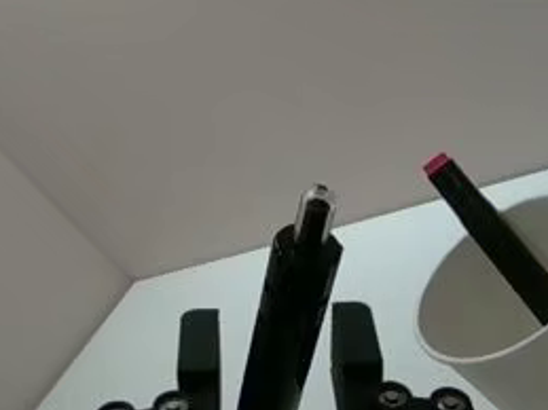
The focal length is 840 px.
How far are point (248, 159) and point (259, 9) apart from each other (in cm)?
17.7

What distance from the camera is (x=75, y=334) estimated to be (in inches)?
38.97

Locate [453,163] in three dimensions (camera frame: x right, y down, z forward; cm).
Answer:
(8.1, -1.9, 37.8)

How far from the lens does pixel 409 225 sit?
691 millimetres

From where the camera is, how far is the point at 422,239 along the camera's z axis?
658mm

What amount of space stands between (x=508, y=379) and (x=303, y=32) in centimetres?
37.2

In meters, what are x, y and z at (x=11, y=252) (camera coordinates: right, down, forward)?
(-0.298, 0.053, 0.955)

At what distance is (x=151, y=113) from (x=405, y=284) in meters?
0.307

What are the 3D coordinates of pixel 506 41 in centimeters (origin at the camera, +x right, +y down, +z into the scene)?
(15.6, -11.0, 55.2)

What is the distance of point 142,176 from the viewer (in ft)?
2.890

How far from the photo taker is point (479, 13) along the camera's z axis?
21.44 inches

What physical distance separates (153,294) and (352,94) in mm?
411

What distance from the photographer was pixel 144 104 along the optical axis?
784 millimetres

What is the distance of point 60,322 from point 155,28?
424mm

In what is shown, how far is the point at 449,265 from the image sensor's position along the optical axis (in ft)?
1.261

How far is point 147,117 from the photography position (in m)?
0.799

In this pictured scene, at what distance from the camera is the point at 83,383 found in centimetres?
90.4
